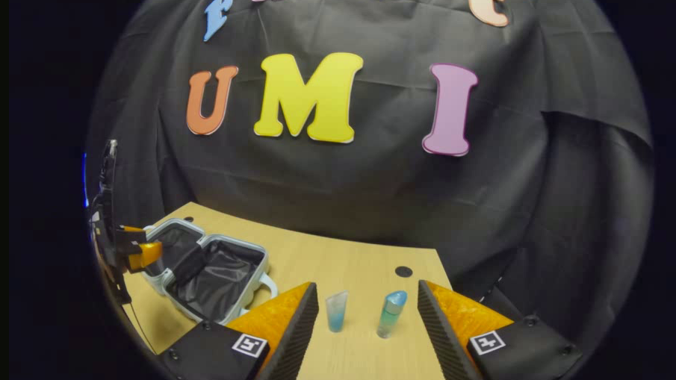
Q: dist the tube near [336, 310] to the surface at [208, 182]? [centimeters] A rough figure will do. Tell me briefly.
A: Roughly 86 cm.
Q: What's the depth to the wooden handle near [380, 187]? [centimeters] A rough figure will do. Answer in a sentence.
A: I can't find the wooden handle in this picture.
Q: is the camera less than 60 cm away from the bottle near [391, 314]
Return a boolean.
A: true
